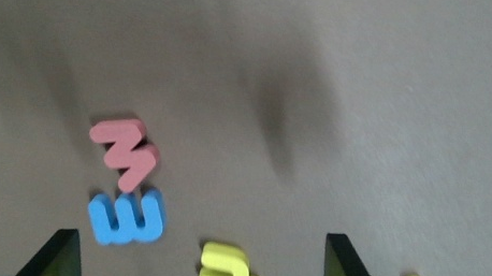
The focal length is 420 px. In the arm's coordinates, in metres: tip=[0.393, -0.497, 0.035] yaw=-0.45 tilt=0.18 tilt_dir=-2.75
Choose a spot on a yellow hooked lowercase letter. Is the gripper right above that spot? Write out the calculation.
Yellow hooked lowercase letter: at (231, 274)
Where the gripper would land: (219, 204)
Offset right in the picture ≈ 0.006 m
Offset up in the picture ≈ -0.037 m
Picture right, in the arm's axes = (cos(yaw), sin(yaw)) = (cos(-0.45), sin(-0.45)) = (0.900, -0.435)
Picture up, in the arm's axes = (-sin(yaw), cos(yaw)) = (0.435, 0.900)
Move = offset right * picture right + offset up * picture up = 0.006 * (0.900, -0.435) + (-0.037) * (0.435, 0.900) = (-0.011, -0.036) m
New position = tip + move = (0.393, -0.497) + (-0.011, -0.036) = (0.382, -0.533) m
Length of the move = sqrt((-0.011)^2 + (-0.036)^2) = 0.038 m
Lined up (within 0.02 m)? 0.038 >= 0.02, so no
